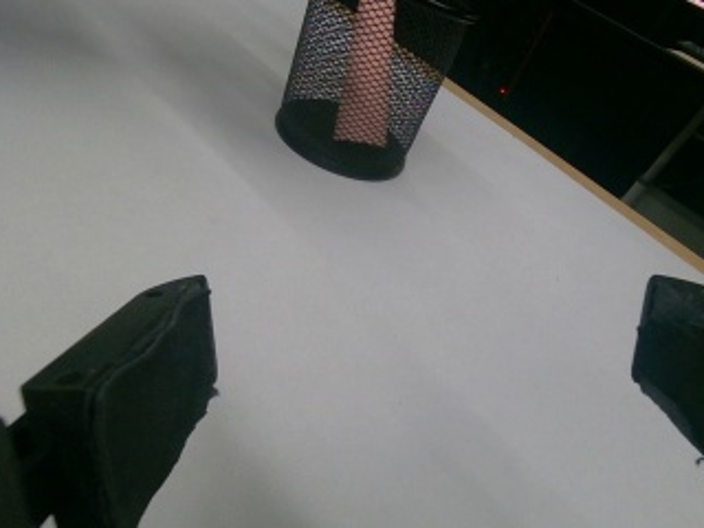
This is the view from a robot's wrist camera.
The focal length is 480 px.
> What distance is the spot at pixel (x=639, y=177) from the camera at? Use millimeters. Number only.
1464
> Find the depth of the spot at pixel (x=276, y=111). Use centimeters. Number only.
30.2
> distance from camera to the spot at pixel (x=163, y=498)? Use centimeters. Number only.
12.2
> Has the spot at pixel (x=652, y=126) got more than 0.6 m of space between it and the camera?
yep
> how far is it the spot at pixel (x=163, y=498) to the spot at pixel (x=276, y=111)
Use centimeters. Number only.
23.6
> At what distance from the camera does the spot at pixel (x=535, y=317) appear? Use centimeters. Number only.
23.3
